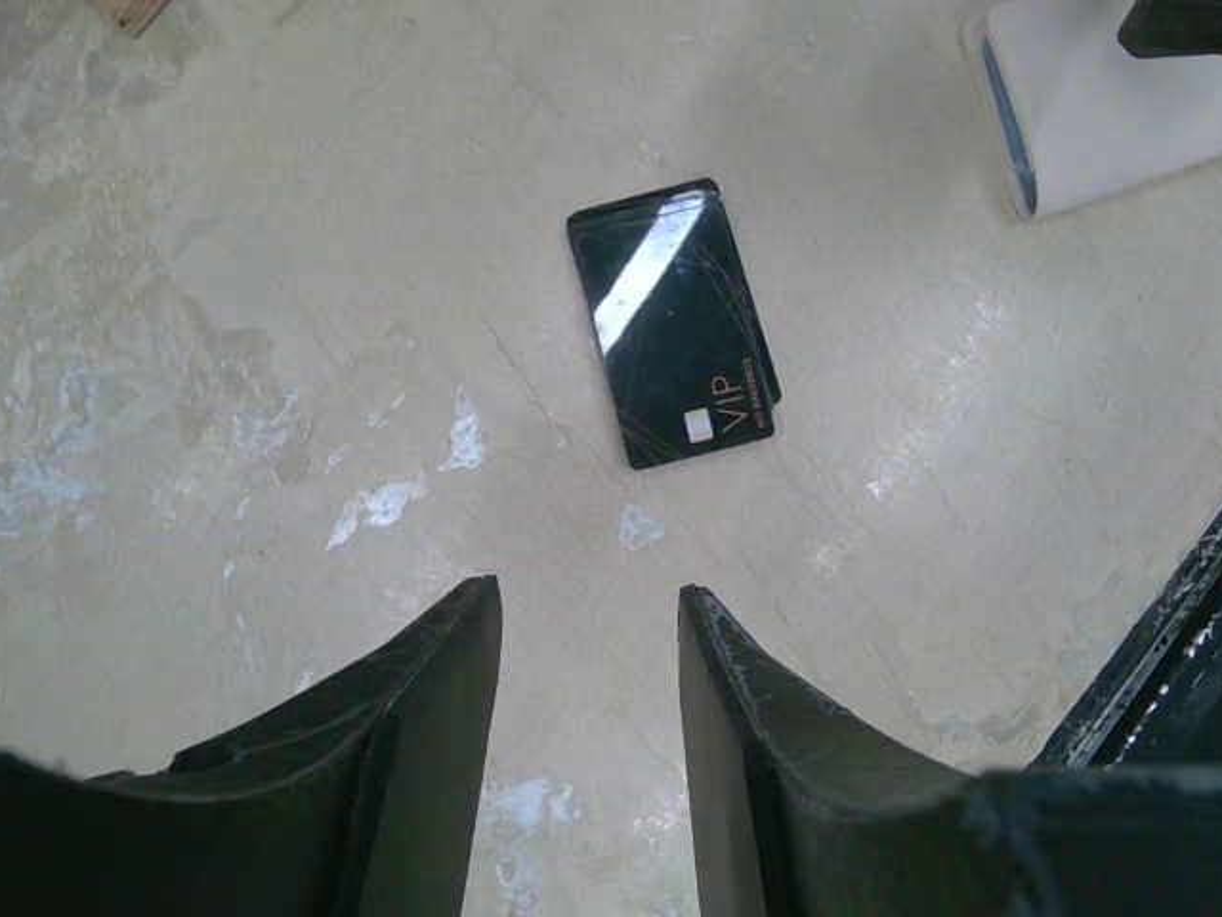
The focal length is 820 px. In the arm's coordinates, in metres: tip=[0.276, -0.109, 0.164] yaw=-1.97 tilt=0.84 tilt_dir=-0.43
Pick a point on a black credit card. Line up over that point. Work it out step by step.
Black credit card: pixel (682, 344)
Spot straight below the gripper: (588, 530)
Offset right in the picture ≈ 0.033 m
Offset up in the picture ≈ 0.066 m
Picture right, in the arm's axes = (cos(yaw), sin(yaw)) = (cos(-1.97), sin(-1.97)) = (-0.389, -0.921)
Picture up, in the arm's axes = (-sin(yaw), cos(yaw)) = (0.921, -0.389)
Move = offset right × picture right + offset up × picture up = 0.033 × (-0.389, -0.921) + 0.066 × (0.921, -0.389) = (0.048, -0.056) m
New position = tip + move = (0.276, -0.109) + (0.048, -0.056) = (0.324, -0.165) m
Length of the move = √(0.048² + (-0.056)²) = 0.074 m
Lined up before moving (within 0.02 m)? 0.074 ≥ 0.02, so no
